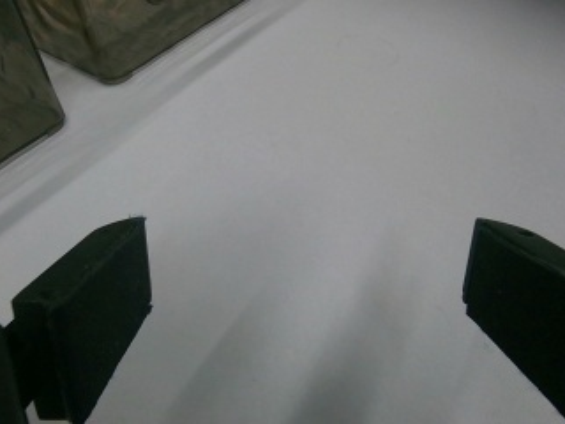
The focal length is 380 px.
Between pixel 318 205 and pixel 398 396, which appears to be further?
pixel 318 205

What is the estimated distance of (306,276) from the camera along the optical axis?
0.487 feet

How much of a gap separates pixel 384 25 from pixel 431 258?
18.8 cm

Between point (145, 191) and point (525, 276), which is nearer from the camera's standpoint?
point (525, 276)

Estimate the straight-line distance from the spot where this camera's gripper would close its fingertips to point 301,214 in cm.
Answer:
5.3

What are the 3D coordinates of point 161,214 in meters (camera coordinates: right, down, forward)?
(-0.051, 0.001, 0.160)

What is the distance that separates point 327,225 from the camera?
164 millimetres

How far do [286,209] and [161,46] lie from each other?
0.435ft

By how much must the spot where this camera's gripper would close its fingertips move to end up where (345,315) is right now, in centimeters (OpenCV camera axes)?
(1.6, 3.0, 2.7)

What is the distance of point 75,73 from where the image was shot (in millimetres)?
212

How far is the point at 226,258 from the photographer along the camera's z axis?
0.150 m

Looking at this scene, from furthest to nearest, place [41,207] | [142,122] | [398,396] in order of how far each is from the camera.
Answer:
1. [142,122]
2. [41,207]
3. [398,396]

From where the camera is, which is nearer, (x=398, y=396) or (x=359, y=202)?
(x=398, y=396)

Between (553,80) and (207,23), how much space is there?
22.5 centimetres

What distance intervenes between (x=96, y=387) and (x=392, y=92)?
0.688 feet

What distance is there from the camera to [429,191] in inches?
7.08

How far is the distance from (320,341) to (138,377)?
6.1cm

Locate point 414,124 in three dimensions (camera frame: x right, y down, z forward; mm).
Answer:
(71, -47, 208)

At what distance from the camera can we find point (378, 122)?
20.7 centimetres

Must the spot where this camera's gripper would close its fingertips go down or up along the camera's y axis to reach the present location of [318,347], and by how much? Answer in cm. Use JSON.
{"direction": "down", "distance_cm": 3.9}

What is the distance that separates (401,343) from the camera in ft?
0.445

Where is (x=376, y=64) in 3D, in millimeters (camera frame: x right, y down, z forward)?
(59, -92, 241)

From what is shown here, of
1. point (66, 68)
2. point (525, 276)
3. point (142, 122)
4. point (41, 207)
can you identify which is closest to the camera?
point (525, 276)

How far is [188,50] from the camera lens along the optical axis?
234 mm

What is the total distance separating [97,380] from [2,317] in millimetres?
84

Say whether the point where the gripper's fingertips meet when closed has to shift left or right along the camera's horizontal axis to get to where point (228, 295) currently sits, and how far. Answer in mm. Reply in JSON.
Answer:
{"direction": "left", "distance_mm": 27}

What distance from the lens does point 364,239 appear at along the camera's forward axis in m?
0.161
